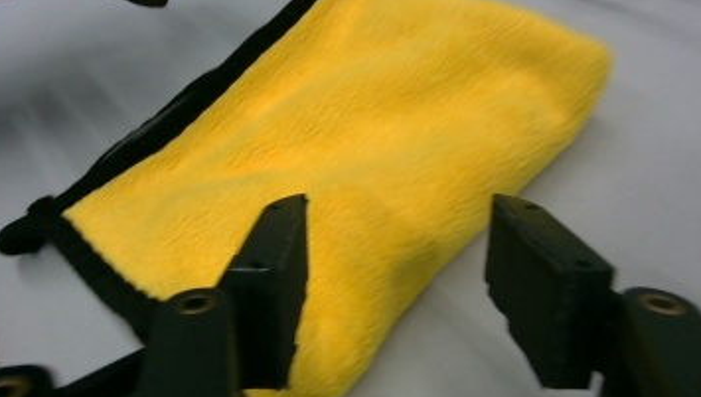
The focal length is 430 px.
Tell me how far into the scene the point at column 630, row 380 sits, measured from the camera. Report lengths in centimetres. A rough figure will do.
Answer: It's about 6 cm away.
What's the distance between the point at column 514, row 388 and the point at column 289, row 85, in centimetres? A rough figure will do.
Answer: It comes to 16 cm.
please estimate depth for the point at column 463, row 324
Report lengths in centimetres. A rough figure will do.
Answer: Its depth is about 14 cm.
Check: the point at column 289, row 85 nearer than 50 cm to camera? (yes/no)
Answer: yes
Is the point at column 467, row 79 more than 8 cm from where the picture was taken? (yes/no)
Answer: yes
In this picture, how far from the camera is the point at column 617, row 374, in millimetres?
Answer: 65 mm.
